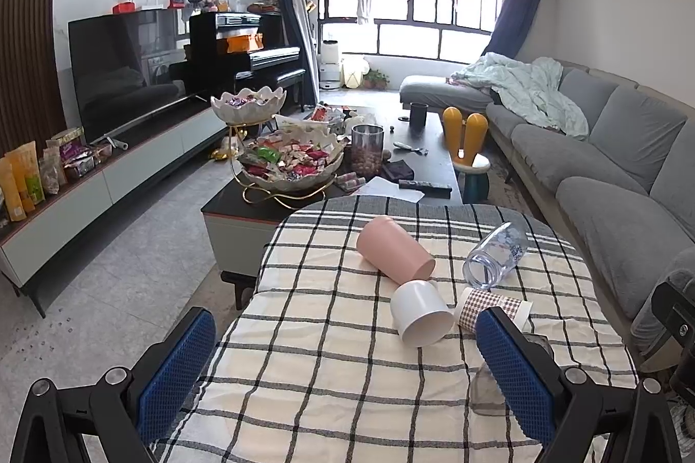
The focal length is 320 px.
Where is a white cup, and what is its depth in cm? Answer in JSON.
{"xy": [421, 315], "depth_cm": 33.0}
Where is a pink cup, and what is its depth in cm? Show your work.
Location: (384, 243)
Edges: (380, 270), (411, 236)
Span in pixels = sqrt((411 - 380)^2 + (270 - 236)^2) = 46 px
Physical span: about 6.6 cm
Depth = focal length * physical span / span in pixels = 320 * 6.6 / 46 = 45.9 cm
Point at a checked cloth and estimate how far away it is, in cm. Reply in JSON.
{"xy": [316, 426], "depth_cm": 27.5}
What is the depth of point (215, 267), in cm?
118.3
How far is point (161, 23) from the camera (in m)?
1.556
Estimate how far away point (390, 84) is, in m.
4.432
